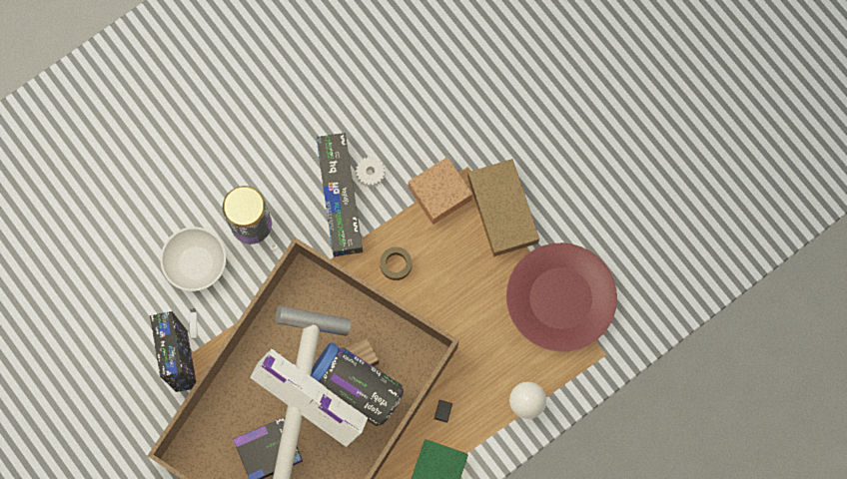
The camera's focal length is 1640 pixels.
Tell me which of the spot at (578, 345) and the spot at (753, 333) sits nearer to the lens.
spot at (578, 345)
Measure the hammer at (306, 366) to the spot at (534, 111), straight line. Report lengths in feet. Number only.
1.9
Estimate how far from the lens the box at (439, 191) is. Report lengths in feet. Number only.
8.5
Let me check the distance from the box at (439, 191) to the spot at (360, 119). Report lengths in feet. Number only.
0.6
